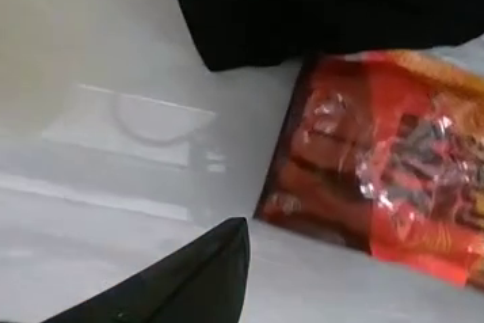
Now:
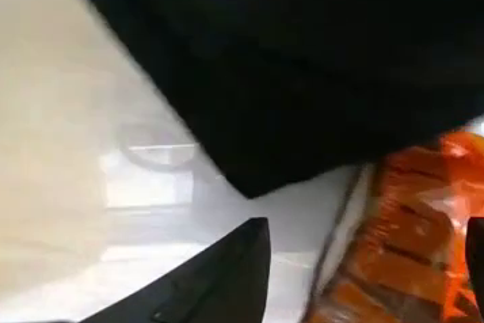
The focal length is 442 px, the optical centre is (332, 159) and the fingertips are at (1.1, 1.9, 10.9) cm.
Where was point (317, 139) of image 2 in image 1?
[289, 29]
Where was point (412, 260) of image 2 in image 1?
[343, 147]
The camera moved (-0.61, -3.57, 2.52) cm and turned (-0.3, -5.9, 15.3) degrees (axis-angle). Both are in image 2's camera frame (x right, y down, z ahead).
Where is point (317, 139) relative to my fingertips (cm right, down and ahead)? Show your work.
In image 1: (289, 29)
Lens distortion: small
Without the rotation = (289, 29) rotated by (0.3, 5.9, -15.3) degrees = (301, 37)
Disparity in y = 37 - 139 = -102 px
Pixels from centre = 37 - 159 = -122 px
Depth = (focal length · move down - pixels from centre · move ahead) / disparity = (442 · (-3.57) - (-122) · 2.52) / (-102) = (-1577.94 - (-307.44)) / (-102) = -1270.5 / (-102) = 12.5 cm
Right of the camera = (x - centre x) · depth / focal length = (317 - 332) · 12.5 / 442 = -0.4 cm
Down from the camera = (y - centre y) · depth / focal length = (139 - 159) · 12.5 / 442 = -0.6 cm
From the fingertips = (right, down, depth) - fingertips = (-0.4, -0.6, 12.5) - (1.1, 1.9, 10.9) = (-1.5, -2.5, 1.6) cm
Between the fingers? no
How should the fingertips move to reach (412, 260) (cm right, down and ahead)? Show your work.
In image 1: (343, 147)
Lens distortion: small
Without the rotation = (343, 147) rotated by (0.3, 5.9, -15.3) degrees = (384, 136)
Disparity in y = 136 - 260 = -124 px
Pixels from centre = 136 - 159 = -23 px
Depth = (focal length · move down - pixels from centre · move ahead) / disparity = (442 · (-3.57) - (-23) · 2.52) / (-124) = (-1577.94 - (-57.96)) / (-124) = -1519.98 / (-124) = 12.3 cm
Right of the camera = (x - centre x) · depth / focal length = (412 - 332) · 12.3 / 442 = 2.2 cm
Down from the camera = (y - centre y) · depth / focal length = (260 - 159) · 12.3 / 442 = 2.8 cm
From the fingertips = (right, down, depth) - fingertips = (2.2, 2.8, 12.3) - (1.1, 1.9, 10.9) = (1.1, 0.9, 1.4) cm
Between the fingers? maybe
